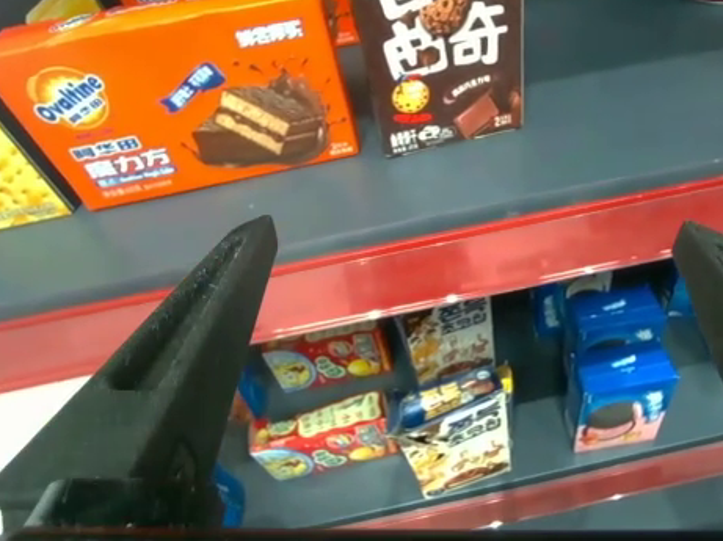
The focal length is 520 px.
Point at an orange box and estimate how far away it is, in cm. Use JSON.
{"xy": [174, 96], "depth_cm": 27.6}
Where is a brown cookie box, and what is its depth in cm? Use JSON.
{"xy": [439, 29], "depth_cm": 27.2}
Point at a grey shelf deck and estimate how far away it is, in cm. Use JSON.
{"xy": [673, 99], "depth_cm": 33.5}
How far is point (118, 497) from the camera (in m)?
0.065
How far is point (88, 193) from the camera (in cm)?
30.6
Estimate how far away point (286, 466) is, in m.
0.585
